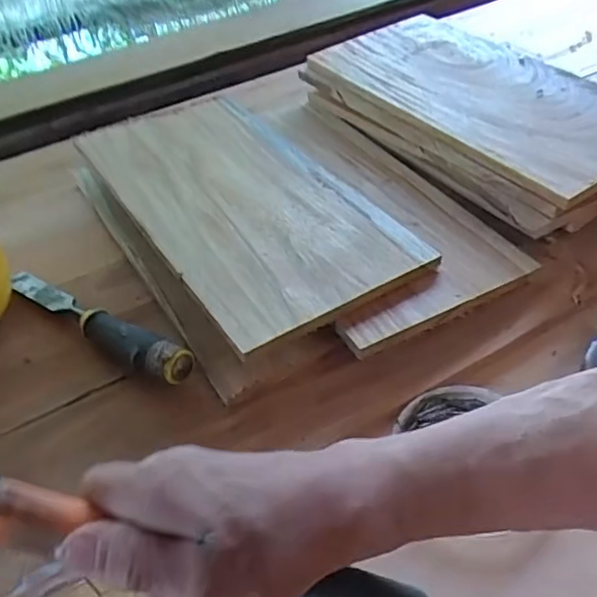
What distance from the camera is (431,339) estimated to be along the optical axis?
51.7 cm

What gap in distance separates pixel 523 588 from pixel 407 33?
71.1cm

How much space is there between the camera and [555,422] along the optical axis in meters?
0.284

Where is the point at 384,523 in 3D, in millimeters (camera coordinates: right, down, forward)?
(38, 101, 265)

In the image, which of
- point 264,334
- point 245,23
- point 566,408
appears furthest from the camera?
point 245,23

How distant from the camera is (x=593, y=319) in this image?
54.4 centimetres

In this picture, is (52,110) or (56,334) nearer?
(56,334)

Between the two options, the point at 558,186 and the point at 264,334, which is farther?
the point at 558,186

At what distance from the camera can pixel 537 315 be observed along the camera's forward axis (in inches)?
21.27

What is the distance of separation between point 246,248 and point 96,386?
18.3 cm

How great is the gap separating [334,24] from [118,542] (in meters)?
0.948

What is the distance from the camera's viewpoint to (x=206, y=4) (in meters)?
1.184

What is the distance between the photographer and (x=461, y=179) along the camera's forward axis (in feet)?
2.143

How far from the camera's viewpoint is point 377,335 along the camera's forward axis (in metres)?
0.494

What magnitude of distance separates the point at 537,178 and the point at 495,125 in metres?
0.102

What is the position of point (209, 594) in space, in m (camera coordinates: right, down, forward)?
(-0.036, 0.120, 0.240)

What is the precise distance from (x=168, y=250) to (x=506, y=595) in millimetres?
399

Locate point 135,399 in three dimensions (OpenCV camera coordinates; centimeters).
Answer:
(-14.0, 8.7, 50.9)

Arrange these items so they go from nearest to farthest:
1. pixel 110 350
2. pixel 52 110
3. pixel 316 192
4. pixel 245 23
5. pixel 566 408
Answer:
1. pixel 566 408
2. pixel 110 350
3. pixel 316 192
4. pixel 52 110
5. pixel 245 23

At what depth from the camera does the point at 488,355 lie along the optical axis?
0.518m

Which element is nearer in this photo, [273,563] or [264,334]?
[273,563]

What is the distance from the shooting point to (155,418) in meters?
0.495

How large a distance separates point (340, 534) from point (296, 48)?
34.85 inches
